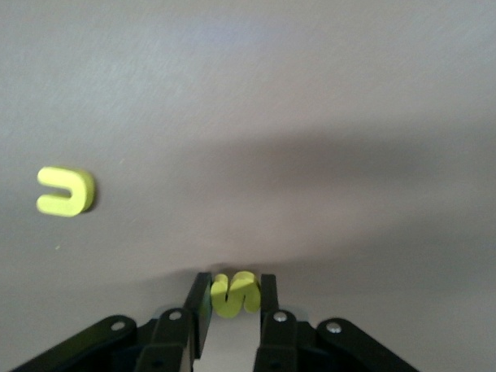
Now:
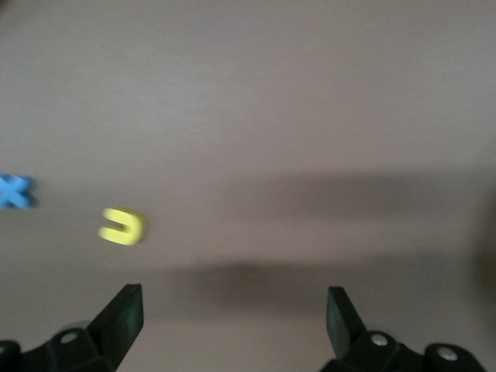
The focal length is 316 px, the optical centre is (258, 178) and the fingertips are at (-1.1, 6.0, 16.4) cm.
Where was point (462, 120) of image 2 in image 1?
out of view
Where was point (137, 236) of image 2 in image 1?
[83, 202]
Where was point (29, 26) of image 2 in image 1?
out of view
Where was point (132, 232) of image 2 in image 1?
[78, 197]
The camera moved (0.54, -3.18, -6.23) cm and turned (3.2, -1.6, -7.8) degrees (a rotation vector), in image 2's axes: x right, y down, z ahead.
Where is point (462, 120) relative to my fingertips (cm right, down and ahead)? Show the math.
Match in image 1: out of view, so can't triangulate
Depth by eye ≈ 20.2 cm
Right of the camera ≈ 13.2 cm
Down from the camera ≈ -3.7 cm
Offset = (right, down, depth) - fingertips = (13.2, -3.7, 20.2) - (-1.1, 6.0, 16.4) = (14.3, -9.7, 3.8) cm
Between the fingers? no
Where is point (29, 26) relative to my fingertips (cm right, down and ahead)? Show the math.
Match in image 1: out of view, so can't triangulate
Depth by eye ≈ 21.3 cm
Right of the camera ≈ -15.6 cm
Down from the camera ≈ -10.4 cm
Offset = (right, down, depth) - fingertips = (-15.6, -10.4, 21.3) - (-1.1, 6.0, 16.4) = (-14.5, -16.4, 4.9) cm
Between the fingers? no
